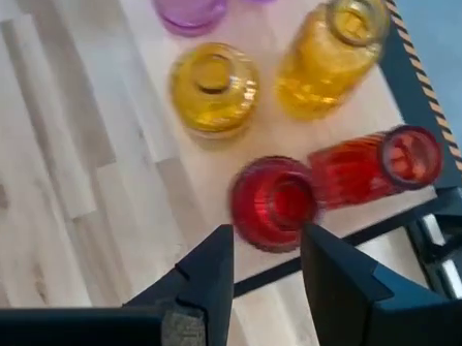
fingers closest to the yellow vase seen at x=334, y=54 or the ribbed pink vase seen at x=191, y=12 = the yellow vase
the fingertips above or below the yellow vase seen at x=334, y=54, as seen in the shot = below
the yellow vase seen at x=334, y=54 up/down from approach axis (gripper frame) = up: 5.6 cm
